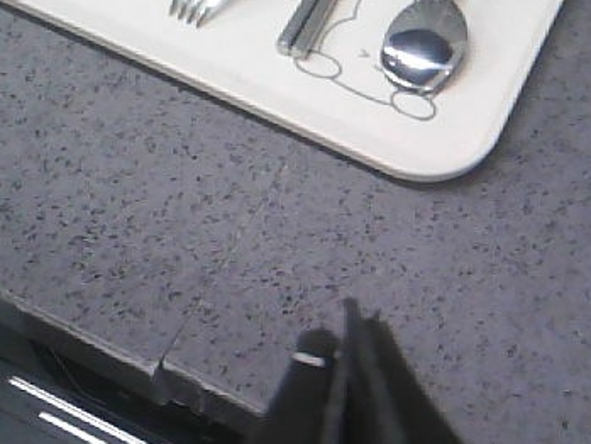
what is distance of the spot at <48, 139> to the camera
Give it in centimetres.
Around 34.7 centimetres
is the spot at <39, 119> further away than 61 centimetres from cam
No
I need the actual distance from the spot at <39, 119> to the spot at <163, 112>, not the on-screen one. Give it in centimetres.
Around 5.0 centimetres
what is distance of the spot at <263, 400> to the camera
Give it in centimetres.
Around 29.7 centimetres
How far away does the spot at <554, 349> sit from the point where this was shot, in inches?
Around 12.1 inches
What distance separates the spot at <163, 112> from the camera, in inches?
Around 14.0 inches
